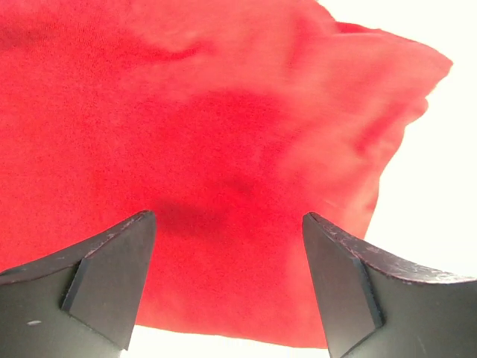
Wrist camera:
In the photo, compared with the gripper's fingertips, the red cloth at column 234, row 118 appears higher.
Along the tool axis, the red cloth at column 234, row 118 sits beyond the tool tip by 0.054 m.
